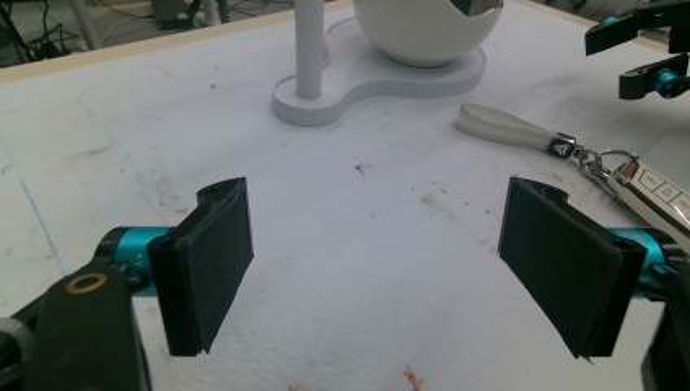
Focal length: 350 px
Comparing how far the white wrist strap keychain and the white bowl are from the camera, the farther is the white bowl.
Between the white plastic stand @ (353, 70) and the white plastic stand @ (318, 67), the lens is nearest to the white plastic stand @ (318, 67).
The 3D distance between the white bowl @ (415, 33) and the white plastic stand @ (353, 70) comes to 0.061 m.
